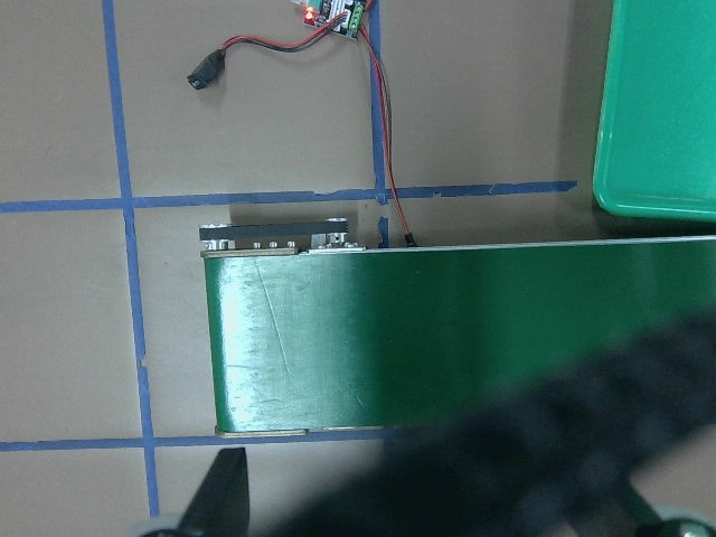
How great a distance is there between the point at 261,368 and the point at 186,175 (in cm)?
19.6

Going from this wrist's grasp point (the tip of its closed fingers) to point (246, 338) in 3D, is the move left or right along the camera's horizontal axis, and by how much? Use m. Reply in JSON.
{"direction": "left", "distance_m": 0.108}

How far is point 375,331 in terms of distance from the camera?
1.431ft

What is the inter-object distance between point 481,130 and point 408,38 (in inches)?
4.18

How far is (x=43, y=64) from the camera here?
0.472 m

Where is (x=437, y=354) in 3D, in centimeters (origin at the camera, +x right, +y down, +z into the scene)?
(6.5, 7.1, 43.9)

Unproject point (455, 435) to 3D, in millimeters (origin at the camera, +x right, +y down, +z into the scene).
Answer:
(38, 67, 210)

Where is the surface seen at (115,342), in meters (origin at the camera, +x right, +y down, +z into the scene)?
(-0.240, 0.071, 0.507)

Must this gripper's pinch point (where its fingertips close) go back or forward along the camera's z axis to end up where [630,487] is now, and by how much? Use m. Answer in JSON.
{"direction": "back", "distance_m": 0.045}

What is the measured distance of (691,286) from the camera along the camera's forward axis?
43.4 cm

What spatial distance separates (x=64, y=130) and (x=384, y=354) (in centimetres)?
35.9

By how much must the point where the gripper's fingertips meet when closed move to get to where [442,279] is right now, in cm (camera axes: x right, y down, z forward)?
(5.5, -5.0, 27.0)

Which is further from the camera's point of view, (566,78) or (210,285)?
(566,78)

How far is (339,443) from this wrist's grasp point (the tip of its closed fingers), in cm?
38.0

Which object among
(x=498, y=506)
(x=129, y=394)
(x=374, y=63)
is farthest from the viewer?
(x=129, y=394)

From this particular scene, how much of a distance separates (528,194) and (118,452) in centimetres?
47.8

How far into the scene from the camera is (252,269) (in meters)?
0.427

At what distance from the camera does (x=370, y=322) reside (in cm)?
43.5

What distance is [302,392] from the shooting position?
0.442 m

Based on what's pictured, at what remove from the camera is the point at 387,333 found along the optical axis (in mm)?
437

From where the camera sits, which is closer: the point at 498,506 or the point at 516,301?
the point at 498,506

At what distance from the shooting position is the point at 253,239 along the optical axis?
17.17 inches

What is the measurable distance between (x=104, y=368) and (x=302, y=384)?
0.702 ft

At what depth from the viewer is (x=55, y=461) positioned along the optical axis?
1.714 feet

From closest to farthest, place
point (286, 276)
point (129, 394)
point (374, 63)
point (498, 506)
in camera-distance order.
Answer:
point (498, 506) < point (286, 276) < point (374, 63) < point (129, 394)

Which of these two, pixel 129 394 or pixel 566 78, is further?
pixel 129 394

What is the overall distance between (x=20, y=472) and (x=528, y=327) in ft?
1.702
